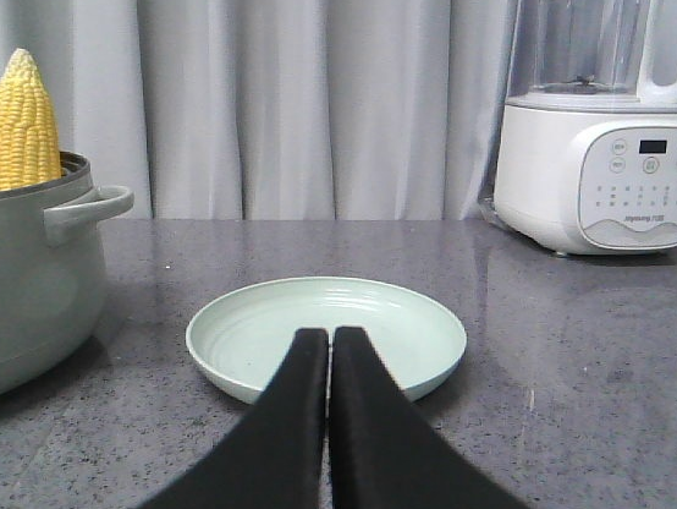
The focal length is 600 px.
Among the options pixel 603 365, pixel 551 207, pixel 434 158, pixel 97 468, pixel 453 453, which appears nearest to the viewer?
pixel 453 453

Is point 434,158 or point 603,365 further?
point 434,158

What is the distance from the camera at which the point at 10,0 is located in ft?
2.370

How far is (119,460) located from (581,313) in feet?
1.294

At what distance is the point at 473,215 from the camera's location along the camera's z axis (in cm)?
85.0

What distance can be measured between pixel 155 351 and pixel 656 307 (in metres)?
0.437

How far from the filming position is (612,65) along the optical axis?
0.700 meters

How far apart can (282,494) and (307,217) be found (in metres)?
0.781

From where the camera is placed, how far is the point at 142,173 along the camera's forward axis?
803 millimetres

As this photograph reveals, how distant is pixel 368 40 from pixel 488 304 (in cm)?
41.0

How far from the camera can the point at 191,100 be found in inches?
31.22

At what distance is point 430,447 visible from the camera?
0.078 m

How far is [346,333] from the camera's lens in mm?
112

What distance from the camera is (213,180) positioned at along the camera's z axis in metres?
0.814

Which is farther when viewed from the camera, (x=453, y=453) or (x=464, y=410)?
(x=464, y=410)

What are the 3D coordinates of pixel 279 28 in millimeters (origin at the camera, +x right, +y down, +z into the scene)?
(-77, -293, 775)

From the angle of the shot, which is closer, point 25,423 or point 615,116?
point 25,423

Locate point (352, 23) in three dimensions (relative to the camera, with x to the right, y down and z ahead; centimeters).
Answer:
(1.8, -30.1, 77.8)

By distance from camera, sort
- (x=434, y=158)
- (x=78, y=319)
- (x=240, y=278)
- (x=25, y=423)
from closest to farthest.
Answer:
(x=25, y=423), (x=78, y=319), (x=240, y=278), (x=434, y=158)

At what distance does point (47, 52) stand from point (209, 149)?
0.234 m

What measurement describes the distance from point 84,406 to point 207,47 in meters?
0.527

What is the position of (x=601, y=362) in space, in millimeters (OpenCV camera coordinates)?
(194, 79, 457)

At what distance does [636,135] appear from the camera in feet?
2.044
